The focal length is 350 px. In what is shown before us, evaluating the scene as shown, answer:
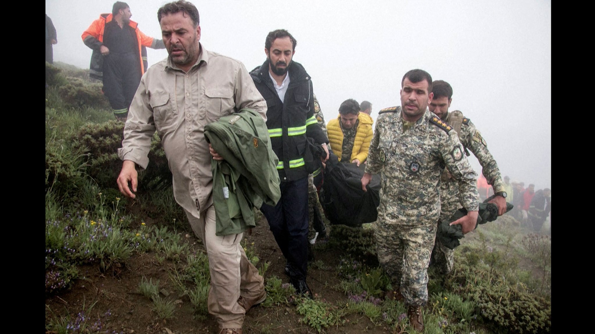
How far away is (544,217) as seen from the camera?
47.2ft

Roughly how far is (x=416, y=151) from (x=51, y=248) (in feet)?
11.5

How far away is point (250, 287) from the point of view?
3.28 m

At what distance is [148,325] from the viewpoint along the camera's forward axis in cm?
292

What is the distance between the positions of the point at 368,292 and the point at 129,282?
2572 mm

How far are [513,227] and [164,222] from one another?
14.4 meters

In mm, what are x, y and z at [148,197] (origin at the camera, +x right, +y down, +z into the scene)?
(-1993, 407, 4719)

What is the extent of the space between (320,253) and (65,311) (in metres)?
3.18

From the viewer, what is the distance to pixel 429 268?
482 centimetres

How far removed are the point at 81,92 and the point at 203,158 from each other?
6911 millimetres

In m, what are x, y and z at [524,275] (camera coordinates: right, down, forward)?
(3.90, 1.87, 6.09)

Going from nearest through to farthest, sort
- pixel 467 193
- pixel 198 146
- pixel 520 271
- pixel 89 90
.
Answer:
1. pixel 198 146
2. pixel 467 193
3. pixel 520 271
4. pixel 89 90

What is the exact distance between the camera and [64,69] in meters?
10.7

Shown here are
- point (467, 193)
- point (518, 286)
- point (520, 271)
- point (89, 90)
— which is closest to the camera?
point (467, 193)

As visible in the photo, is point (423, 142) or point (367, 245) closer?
point (423, 142)

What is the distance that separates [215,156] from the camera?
2629 mm

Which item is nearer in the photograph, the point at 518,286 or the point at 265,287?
the point at 265,287

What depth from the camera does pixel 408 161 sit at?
373 centimetres

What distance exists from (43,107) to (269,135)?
1520 mm

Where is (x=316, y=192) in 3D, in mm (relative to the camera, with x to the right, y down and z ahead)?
(272, 370, 5066)

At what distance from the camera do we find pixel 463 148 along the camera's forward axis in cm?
409

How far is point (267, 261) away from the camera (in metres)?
4.57

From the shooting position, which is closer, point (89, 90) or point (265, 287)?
point (265, 287)
